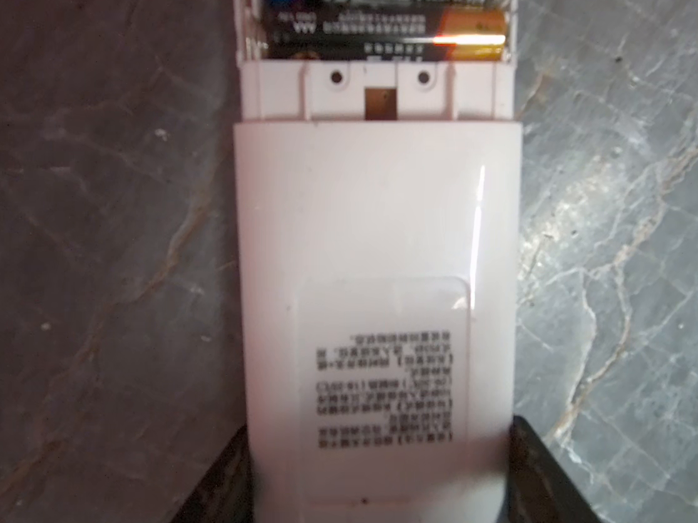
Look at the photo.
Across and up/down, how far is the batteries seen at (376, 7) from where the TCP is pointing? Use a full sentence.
Depth aside, aligning with the batteries seen at (376, 7) needs a move of 0.0 cm to the right and 8.3 cm up.
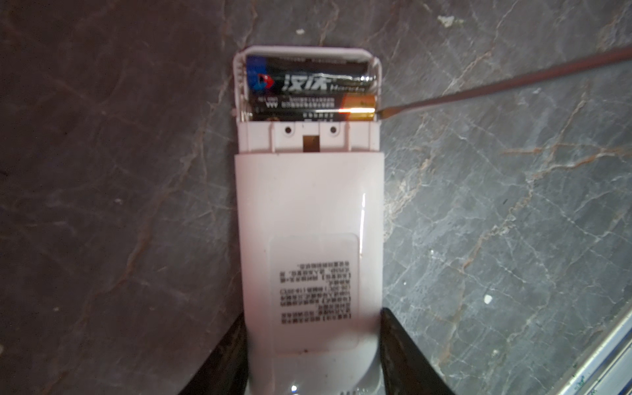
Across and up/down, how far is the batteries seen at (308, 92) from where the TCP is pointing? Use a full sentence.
Depth aside, aligning with the batteries seen at (308, 92) needs a move of 0.1 cm to the left and 8.3 cm up.
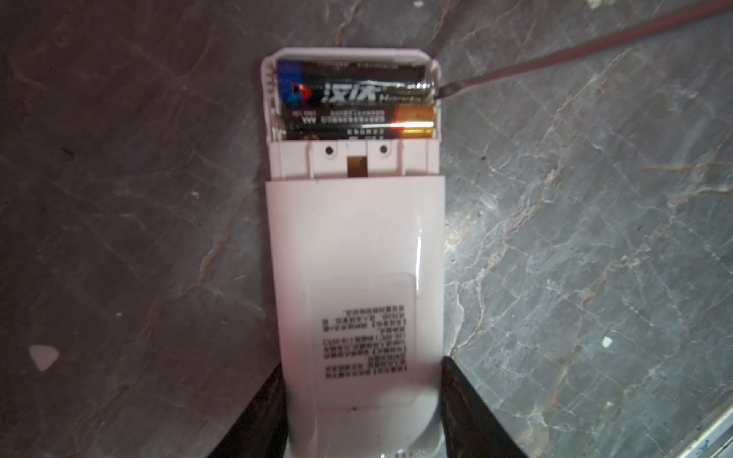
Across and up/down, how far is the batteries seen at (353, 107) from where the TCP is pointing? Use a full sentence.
Depth aside, aligning with the batteries seen at (353, 107) needs a move of 0.2 cm to the left and 8.3 cm up.
